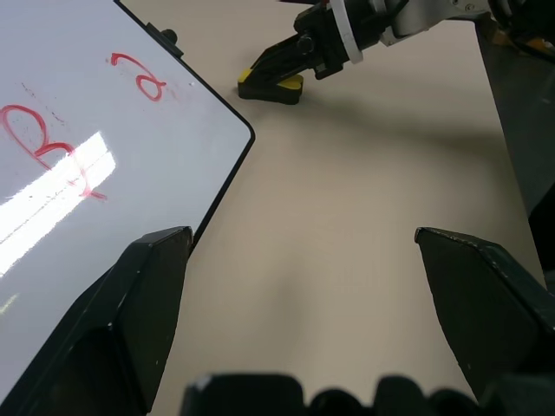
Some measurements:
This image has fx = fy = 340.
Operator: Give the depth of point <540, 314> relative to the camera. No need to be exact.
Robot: 6 centimeters
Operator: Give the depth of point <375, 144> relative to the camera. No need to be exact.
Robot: 32 centimeters
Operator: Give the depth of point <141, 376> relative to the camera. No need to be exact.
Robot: 7 centimeters
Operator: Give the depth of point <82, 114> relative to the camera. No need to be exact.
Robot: 20 centimeters
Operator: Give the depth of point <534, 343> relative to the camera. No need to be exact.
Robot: 6 centimeters
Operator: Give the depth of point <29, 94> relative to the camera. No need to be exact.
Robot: 18 centimeters
